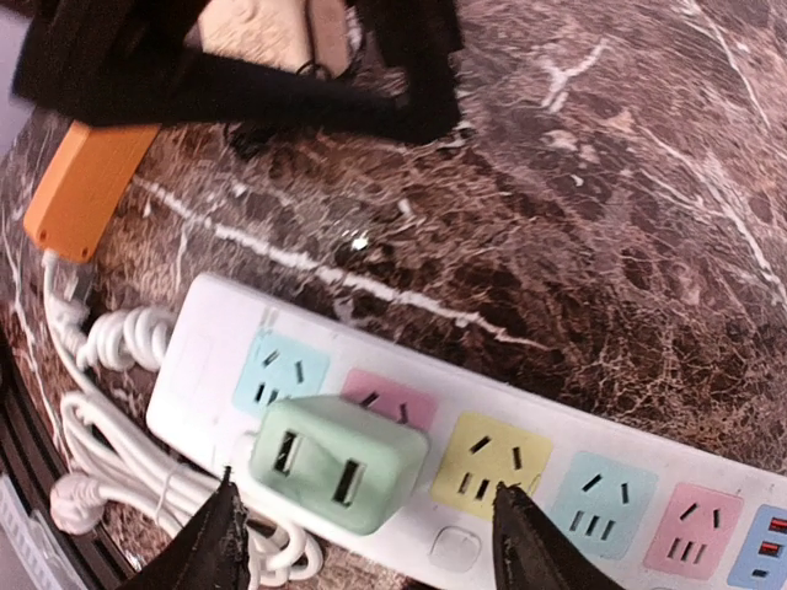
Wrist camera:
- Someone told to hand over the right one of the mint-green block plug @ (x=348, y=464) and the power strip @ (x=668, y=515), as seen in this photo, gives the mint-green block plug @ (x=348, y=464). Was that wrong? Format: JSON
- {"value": "yes"}
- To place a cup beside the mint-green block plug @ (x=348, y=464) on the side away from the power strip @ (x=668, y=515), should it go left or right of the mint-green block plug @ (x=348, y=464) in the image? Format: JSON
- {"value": "left"}
